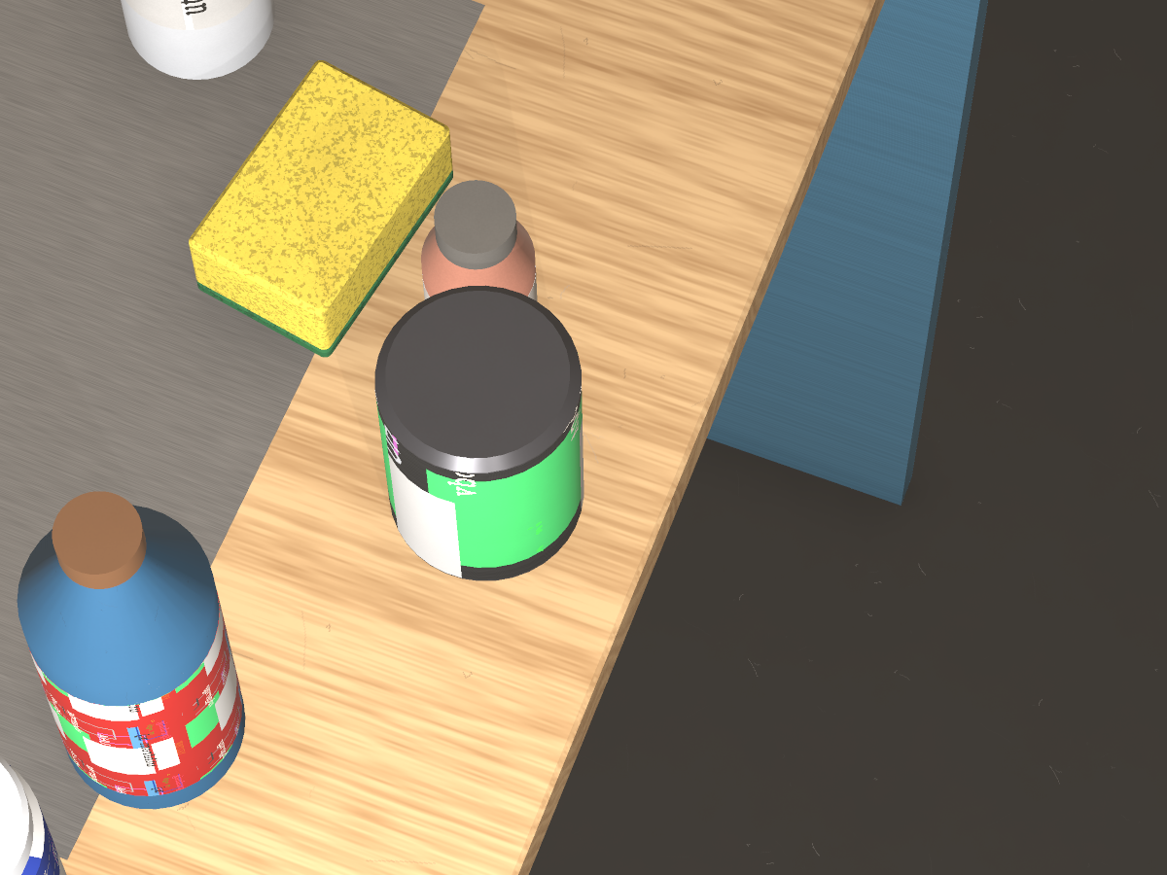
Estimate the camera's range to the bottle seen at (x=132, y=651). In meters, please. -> Looks like 1.41 metres.
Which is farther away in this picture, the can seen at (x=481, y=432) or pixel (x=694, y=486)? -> That's pixel (x=694, y=486).
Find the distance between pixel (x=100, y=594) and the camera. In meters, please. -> It's roughly 1.39 metres from the lens.
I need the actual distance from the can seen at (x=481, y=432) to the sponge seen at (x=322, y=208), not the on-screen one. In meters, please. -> Approximately 0.16 metres.
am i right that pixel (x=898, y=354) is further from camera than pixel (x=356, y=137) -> Yes.
